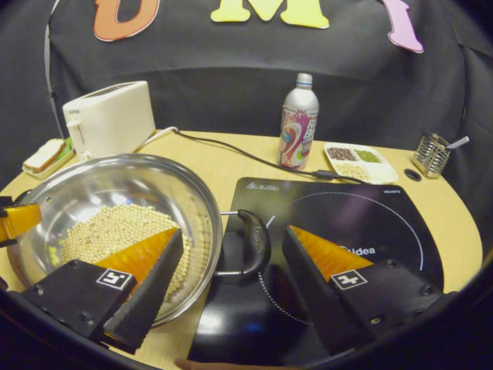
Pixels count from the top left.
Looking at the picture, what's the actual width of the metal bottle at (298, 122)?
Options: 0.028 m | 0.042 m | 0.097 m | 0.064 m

0.064 m

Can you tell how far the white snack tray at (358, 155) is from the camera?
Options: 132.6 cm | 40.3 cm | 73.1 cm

40.3 cm

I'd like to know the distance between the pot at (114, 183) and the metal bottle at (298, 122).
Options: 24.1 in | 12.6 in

12.6 in

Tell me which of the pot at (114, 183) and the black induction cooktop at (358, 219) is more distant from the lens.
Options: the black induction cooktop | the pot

the pot

